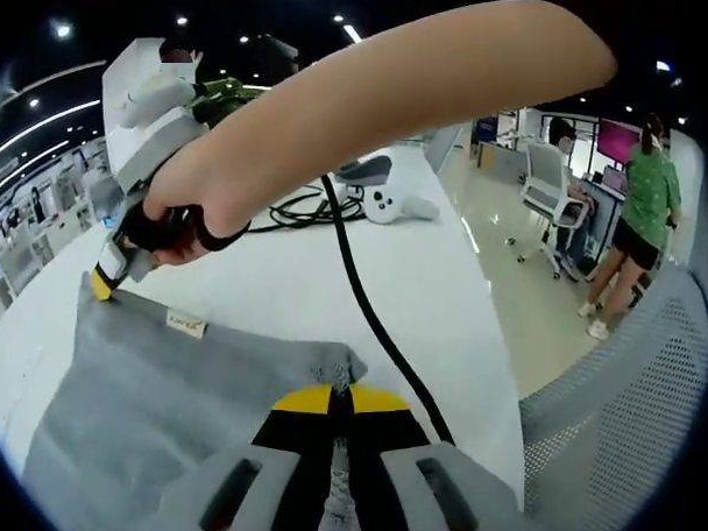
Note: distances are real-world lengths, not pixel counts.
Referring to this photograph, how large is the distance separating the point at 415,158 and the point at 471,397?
1098 mm

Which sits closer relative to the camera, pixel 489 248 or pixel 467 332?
pixel 467 332

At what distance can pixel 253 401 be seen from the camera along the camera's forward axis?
5.70 inches

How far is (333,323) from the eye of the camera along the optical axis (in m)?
0.230

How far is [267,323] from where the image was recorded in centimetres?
22.6

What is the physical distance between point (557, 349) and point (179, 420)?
1.746 metres

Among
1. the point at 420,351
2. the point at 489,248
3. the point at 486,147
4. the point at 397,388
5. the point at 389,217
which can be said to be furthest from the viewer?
the point at 486,147

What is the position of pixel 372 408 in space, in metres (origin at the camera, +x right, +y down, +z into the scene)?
(0.007, 0.056, 0.086)

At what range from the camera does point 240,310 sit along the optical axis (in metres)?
0.238

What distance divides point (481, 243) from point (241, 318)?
2330 millimetres

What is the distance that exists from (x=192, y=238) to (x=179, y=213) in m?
0.022

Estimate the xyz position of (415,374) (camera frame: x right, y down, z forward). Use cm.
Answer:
(5.0, 8.7, 18.2)

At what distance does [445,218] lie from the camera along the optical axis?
17.85 inches

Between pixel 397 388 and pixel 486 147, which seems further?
pixel 486 147

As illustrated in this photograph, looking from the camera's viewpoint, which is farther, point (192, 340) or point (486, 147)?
point (486, 147)

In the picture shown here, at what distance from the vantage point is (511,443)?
120mm

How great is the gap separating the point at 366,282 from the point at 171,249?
0.671 feet

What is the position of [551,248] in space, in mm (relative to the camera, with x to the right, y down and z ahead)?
(1895, -182, 1809)

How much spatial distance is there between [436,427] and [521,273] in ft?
6.799

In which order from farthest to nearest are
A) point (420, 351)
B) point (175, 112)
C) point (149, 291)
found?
point (149, 291)
point (420, 351)
point (175, 112)

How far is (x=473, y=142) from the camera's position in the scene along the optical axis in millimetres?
5107

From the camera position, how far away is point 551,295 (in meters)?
1.481

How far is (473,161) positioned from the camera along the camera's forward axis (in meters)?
5.070
